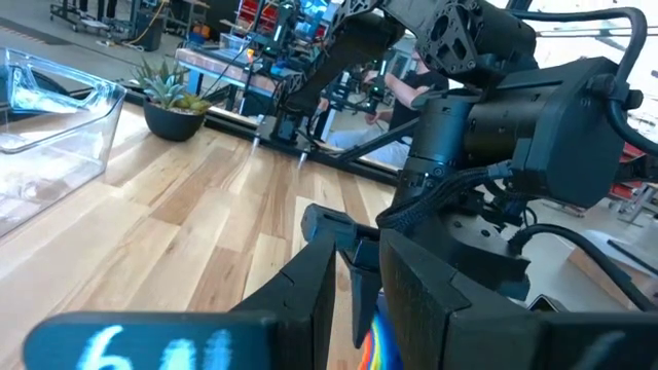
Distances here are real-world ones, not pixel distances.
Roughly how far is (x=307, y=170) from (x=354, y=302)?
47.1cm

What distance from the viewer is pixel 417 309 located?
0.07 m

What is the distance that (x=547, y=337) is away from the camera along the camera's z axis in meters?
0.04

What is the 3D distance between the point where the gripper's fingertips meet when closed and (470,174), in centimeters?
13.8

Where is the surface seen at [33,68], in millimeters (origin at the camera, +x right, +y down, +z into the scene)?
(-378, -152, 418)

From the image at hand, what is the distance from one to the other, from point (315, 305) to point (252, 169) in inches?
22.10

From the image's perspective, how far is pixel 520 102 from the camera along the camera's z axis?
188 millimetres

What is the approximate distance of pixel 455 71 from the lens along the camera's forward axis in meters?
0.22

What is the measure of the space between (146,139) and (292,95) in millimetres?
281

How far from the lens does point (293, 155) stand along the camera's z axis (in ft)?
2.44

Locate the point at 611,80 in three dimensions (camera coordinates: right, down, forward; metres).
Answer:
(0.145, -0.056, 0.170)

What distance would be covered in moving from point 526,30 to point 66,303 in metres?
0.40

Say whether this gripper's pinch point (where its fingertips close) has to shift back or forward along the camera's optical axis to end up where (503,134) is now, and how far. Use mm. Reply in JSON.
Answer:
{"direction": "forward", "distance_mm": 85}

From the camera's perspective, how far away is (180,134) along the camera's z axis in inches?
22.99

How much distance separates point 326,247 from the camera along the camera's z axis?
0.299 ft

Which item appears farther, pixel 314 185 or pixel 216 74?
pixel 216 74

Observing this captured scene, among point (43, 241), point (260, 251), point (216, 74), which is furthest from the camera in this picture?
point (216, 74)

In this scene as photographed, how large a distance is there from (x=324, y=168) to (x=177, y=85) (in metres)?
0.33

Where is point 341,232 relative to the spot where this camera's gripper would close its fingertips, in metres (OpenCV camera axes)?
(-0.003, 0.011, 0.119)

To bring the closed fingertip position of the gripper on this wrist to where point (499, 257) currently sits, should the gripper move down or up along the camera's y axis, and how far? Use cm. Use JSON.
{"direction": "down", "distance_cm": 2.1}

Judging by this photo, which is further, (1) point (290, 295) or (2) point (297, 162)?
(2) point (297, 162)

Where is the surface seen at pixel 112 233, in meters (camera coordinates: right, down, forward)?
(-0.222, 0.046, 0.335)

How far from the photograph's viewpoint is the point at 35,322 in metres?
0.23

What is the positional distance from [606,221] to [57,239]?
450.8cm

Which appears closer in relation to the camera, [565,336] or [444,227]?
[565,336]

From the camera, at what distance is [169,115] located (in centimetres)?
55.1

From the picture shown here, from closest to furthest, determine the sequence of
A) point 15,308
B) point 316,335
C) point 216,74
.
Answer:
1. point 316,335
2. point 15,308
3. point 216,74
